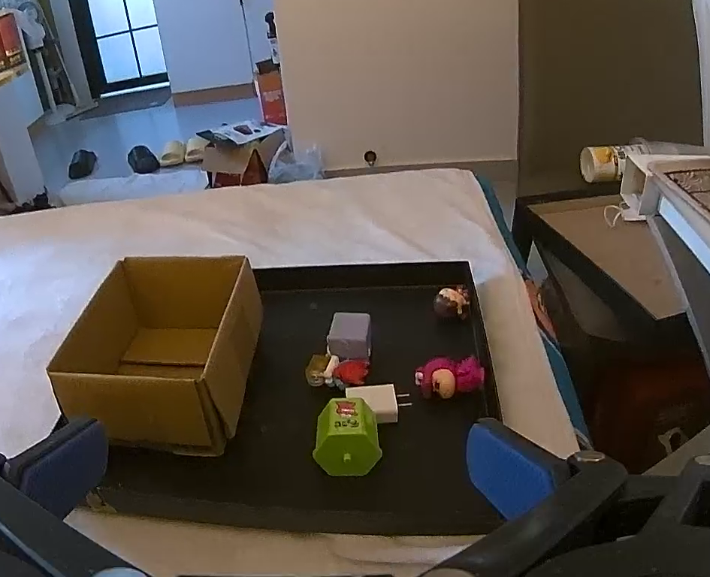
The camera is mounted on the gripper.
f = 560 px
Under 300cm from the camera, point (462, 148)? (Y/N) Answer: Y
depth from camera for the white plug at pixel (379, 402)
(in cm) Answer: ~51.4cm
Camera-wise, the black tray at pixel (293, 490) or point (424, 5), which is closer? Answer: the black tray at pixel (293, 490)
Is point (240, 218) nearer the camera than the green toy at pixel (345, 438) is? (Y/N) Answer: N
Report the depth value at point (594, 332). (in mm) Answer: ~632mm
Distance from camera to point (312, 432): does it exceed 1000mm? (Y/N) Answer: N
